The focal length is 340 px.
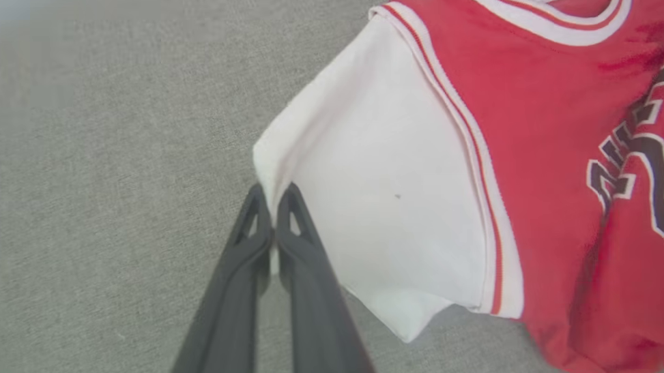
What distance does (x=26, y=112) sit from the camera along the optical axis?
217 mm

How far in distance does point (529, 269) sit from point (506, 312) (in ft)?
0.088

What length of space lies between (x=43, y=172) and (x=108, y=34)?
0.120 meters

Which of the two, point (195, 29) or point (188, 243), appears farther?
point (195, 29)

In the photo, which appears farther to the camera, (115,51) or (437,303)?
(115,51)

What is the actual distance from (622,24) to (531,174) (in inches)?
5.47

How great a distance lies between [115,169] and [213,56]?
10.4 centimetres

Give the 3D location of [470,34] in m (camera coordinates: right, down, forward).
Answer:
(0.083, -0.092, 0.207)

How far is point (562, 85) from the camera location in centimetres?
21.5

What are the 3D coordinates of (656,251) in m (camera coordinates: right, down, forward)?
(0.169, 0.034, 0.189)

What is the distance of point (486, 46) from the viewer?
0.208 m

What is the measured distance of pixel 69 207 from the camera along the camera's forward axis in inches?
7.76

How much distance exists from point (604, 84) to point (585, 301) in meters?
0.133

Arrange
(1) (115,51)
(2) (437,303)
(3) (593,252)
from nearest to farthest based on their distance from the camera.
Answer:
(2) (437,303) → (3) (593,252) → (1) (115,51)

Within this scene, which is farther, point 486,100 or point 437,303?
point 486,100

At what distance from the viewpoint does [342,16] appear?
0.241 m

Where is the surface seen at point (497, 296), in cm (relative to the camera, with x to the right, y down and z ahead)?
(8.1, 5.4, 17.6)

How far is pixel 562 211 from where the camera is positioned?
0.643ft

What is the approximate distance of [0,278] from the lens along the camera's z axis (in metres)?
0.186

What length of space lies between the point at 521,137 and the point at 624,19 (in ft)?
0.425

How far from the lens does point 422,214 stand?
6.77 inches

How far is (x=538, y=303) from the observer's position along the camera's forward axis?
18.4 centimetres

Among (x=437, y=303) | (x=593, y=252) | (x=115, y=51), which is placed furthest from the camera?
(x=115, y=51)
